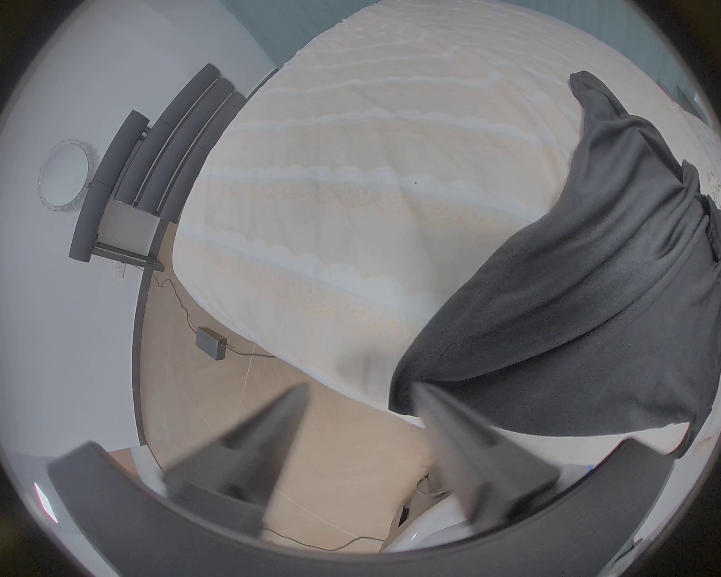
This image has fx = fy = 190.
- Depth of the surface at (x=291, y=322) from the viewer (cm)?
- 13.5 cm
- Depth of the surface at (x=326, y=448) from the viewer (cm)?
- 53.7 cm
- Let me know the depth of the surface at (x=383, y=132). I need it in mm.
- 134 mm
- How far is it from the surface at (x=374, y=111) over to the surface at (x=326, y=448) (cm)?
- 81.7 cm
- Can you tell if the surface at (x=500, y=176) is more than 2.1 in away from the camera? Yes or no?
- Yes
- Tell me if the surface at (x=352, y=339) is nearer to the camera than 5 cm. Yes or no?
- No
